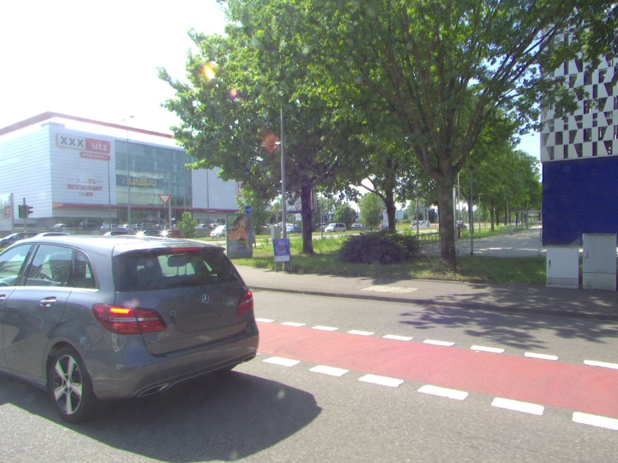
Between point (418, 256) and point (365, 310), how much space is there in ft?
38.5

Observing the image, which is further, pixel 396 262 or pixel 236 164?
pixel 236 164

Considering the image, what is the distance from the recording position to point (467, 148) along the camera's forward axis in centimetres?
1346

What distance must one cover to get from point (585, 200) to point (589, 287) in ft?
49.2

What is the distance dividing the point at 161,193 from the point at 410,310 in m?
22.0

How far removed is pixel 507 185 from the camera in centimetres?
5380

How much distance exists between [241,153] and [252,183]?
164cm

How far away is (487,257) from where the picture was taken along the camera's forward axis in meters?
18.5

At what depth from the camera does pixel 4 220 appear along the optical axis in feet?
181

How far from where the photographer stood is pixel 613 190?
21954 millimetres

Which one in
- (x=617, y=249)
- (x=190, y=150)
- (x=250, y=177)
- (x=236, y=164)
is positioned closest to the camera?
(x=617, y=249)

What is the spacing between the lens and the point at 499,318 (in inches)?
320

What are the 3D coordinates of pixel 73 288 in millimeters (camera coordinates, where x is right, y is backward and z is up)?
(-2027, -3864, -480)

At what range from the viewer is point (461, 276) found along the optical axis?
12.7m

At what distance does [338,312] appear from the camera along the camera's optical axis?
905 centimetres

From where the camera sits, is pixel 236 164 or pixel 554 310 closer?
pixel 554 310

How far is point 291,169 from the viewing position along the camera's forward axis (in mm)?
19464

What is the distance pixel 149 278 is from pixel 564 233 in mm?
25351

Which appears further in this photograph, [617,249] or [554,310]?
[617,249]

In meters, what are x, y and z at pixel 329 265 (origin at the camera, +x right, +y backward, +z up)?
(0.86, -16.94, -1.33)

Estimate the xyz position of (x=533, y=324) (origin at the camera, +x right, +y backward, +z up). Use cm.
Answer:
(413, -749, -165)

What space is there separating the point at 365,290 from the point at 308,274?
418 cm

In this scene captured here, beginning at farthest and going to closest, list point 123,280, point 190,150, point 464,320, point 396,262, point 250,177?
point 250,177, point 190,150, point 396,262, point 464,320, point 123,280
